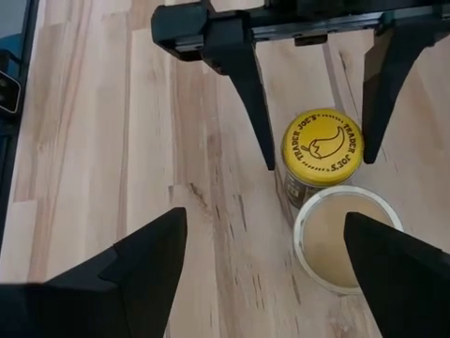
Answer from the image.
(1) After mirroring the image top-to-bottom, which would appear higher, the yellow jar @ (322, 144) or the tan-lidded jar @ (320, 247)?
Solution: the tan-lidded jar
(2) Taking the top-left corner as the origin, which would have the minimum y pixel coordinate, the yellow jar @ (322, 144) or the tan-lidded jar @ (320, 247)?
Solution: the yellow jar
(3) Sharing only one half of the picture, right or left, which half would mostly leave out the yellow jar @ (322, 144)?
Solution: left
